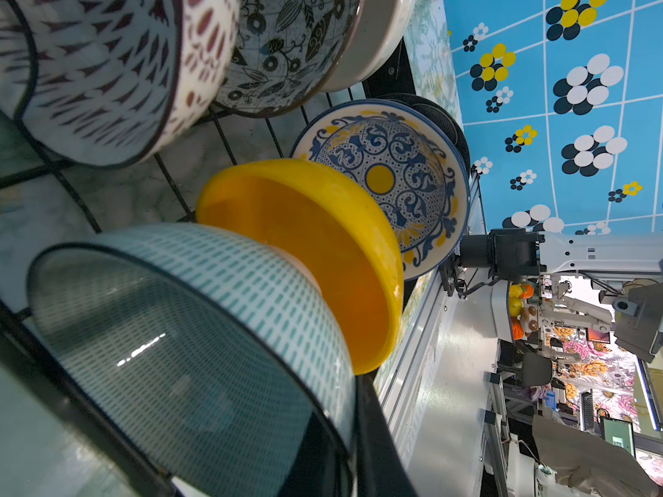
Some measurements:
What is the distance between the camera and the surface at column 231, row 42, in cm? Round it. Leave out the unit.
8
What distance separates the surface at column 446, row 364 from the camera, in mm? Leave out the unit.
518
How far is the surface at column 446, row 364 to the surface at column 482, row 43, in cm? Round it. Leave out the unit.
67
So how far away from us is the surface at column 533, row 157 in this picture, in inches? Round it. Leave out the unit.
26
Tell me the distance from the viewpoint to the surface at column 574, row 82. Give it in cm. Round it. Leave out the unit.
56
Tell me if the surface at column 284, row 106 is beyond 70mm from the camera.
Yes.
